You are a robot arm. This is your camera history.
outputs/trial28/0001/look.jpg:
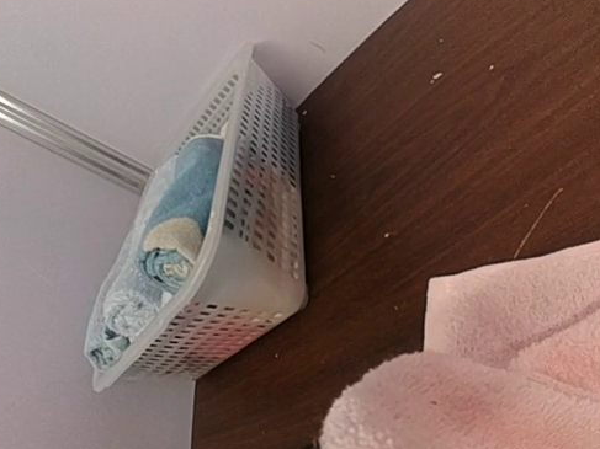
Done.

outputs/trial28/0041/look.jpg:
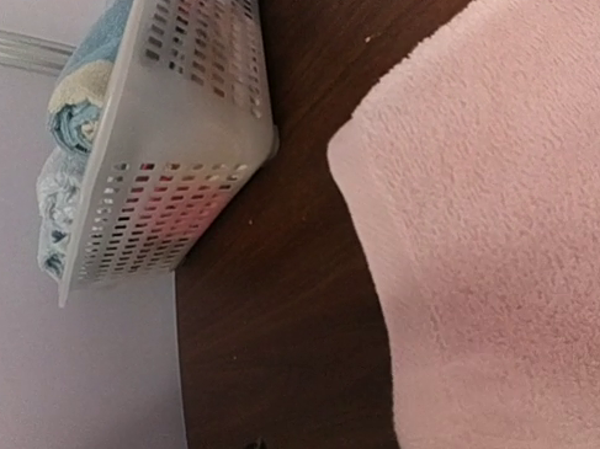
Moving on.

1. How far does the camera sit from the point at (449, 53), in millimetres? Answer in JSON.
{"estimate_mm": 124}
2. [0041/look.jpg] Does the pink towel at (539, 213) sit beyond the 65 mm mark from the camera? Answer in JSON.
{"estimate": true}
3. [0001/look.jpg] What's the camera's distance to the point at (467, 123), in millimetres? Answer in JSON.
{"estimate_mm": 257}
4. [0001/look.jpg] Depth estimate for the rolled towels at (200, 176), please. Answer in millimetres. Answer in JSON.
{"estimate_mm": 297}
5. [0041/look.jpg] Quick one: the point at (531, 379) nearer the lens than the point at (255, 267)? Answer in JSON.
{"estimate": true}
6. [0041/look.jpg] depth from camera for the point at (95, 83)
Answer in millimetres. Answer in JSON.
{"estimate_mm": 176}
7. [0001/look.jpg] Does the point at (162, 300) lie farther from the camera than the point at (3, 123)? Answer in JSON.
{"estimate": false}
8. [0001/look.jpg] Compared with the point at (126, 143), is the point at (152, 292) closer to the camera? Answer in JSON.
{"estimate": true}
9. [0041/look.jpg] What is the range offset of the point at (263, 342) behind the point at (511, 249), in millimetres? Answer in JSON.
{"estimate_mm": 122}
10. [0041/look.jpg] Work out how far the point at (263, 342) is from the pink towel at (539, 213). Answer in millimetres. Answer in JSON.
{"estimate_mm": 168}
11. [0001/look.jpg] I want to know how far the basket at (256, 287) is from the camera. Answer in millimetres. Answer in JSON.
{"estimate_mm": 274}
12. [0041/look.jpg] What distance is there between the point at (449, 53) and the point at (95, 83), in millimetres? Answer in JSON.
{"estimate_mm": 156}
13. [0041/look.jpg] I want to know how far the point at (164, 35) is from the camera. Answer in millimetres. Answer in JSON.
{"estimate_mm": 192}
